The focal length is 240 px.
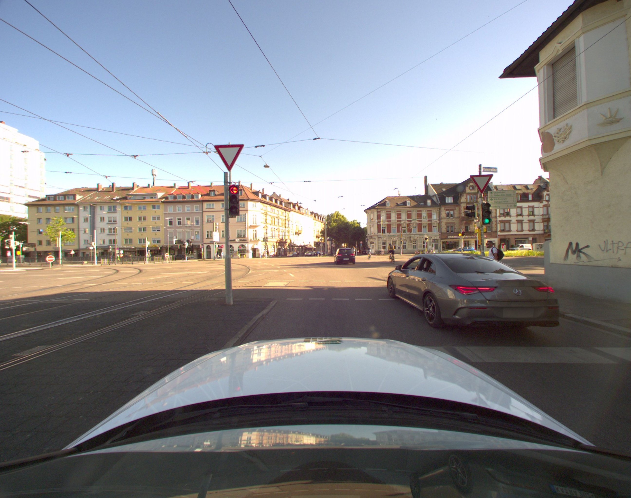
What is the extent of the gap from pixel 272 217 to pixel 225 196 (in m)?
61.2

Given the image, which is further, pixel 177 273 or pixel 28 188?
pixel 28 188

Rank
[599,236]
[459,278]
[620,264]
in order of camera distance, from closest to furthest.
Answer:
1. [459,278]
2. [620,264]
3. [599,236]

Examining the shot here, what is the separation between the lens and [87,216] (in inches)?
2310

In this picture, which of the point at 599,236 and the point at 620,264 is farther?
the point at 599,236

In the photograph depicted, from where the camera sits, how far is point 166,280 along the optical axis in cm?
1205

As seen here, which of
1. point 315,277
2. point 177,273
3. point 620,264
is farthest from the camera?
point 177,273

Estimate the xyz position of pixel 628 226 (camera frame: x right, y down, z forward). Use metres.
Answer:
(7.35, -0.49, 5.63)

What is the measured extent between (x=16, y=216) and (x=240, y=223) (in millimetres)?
79644

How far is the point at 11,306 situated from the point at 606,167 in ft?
53.5

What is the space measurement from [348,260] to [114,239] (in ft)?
216

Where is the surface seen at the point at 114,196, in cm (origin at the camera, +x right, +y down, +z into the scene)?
(-5297, -1311, 6084)

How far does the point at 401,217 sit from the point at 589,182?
173 ft

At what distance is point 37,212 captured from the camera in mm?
59018

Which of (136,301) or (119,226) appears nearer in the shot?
(136,301)

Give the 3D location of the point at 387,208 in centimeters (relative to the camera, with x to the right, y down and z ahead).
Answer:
(1621, -929, 5695)

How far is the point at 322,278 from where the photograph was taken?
458 inches

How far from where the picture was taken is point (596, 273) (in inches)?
245

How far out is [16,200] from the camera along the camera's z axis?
75842mm

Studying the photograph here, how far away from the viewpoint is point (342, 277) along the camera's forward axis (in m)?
12.0

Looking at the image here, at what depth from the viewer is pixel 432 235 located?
57.2 meters

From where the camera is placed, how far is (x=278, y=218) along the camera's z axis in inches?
2751

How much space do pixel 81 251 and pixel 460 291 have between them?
82.3 metres
